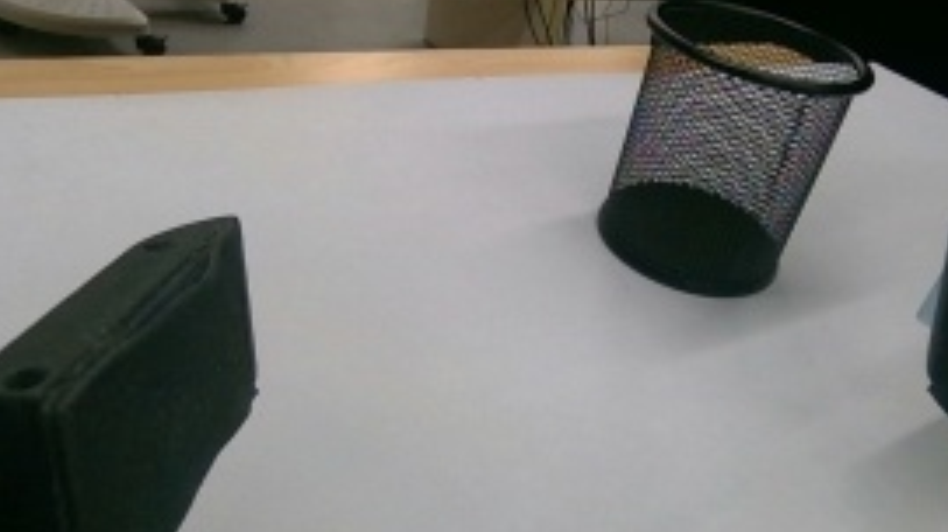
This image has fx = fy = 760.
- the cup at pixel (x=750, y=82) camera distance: 10.4 inches
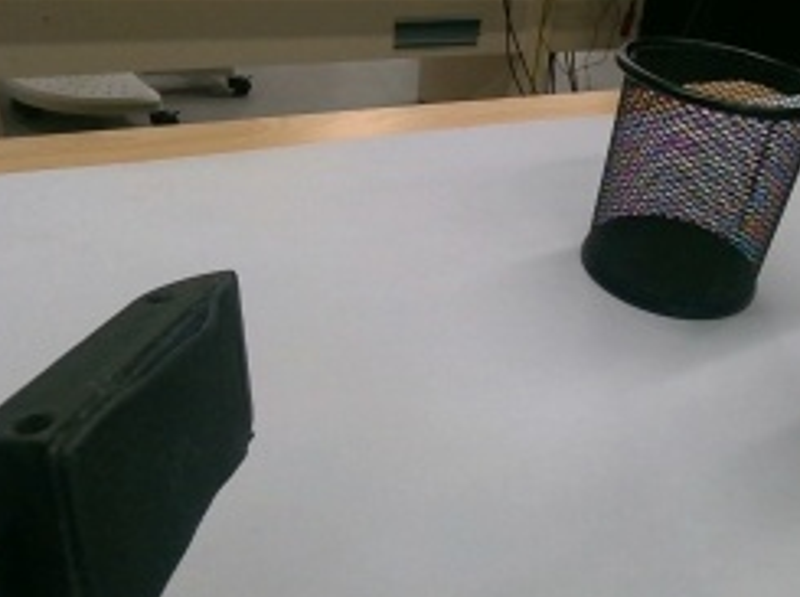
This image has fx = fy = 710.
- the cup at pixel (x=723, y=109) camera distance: 10.1 inches
